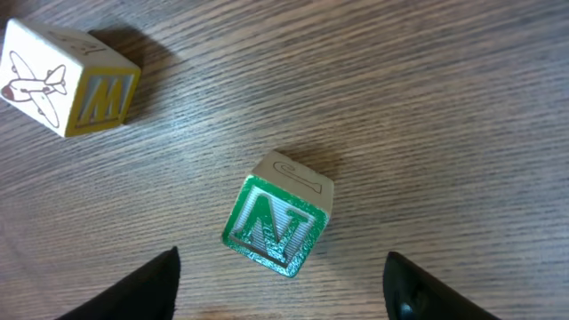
Input: side-to-side offset of the aeroplane cube at (69,80) from fingertips
Use mm.
Output: Left by 73 mm.
Input: How far is the aeroplane cube at (69,80) from me, looking through this camera in mm?
Output: 98 mm.
Input: Vertical offset of the aeroplane cube at (69,80) w.r.t. gripper axis, gripper frame. Use mm.
Output: Up by 55 mm.
